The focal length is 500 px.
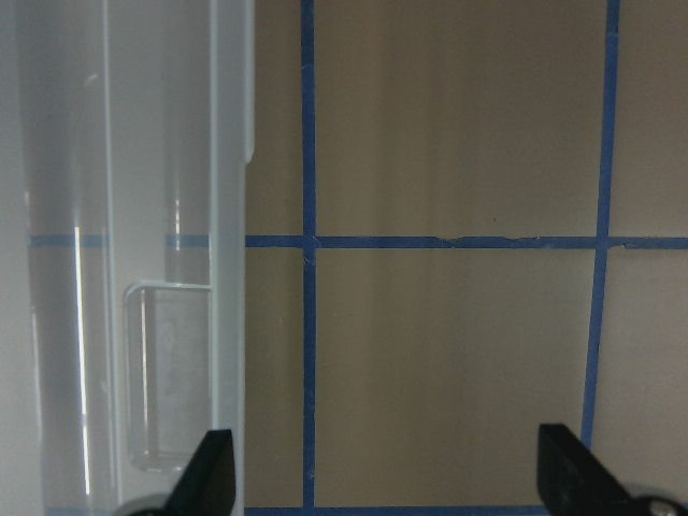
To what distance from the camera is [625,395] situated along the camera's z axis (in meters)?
0.41

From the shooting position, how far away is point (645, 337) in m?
0.40

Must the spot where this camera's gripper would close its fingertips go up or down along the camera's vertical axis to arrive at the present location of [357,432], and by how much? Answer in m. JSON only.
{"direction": "down", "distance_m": 0.087}

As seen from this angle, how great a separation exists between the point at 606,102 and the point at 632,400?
0.788 feet

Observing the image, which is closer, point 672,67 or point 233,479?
point 233,479

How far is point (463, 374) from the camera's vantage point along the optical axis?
0.41 meters

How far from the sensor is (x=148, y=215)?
383 millimetres

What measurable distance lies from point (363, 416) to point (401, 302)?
0.10 meters

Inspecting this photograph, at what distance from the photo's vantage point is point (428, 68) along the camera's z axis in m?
0.37

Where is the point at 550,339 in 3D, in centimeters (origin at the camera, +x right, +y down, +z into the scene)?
(16.4, 6.5, 40.2)

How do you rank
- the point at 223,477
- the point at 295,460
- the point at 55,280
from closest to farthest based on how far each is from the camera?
the point at 223,477
the point at 55,280
the point at 295,460

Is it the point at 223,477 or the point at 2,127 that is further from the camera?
the point at 2,127

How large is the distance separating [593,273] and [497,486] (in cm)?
19.6

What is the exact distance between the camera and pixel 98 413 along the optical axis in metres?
0.41

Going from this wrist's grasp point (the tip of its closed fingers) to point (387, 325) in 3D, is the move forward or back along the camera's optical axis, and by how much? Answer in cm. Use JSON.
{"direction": "forward", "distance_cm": 23.9}

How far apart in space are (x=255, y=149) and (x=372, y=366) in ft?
0.63

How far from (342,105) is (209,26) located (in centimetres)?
11.1

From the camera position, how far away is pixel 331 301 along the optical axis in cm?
39.6

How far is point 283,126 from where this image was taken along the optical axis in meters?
0.37

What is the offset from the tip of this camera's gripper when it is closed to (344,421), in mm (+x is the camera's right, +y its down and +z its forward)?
(-13, 78, 253)

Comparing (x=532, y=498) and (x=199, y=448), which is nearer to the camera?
(x=199, y=448)

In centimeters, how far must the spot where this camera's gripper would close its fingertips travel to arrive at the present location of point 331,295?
23.7

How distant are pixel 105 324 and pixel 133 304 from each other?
0.03m

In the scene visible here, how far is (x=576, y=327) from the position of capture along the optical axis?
40.0cm

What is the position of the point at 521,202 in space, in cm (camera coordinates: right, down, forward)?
(13.4, -4.2, 38.3)

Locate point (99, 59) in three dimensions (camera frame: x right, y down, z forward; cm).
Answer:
(-18.0, -14.5, 36.4)

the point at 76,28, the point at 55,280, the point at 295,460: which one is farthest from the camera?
the point at 295,460
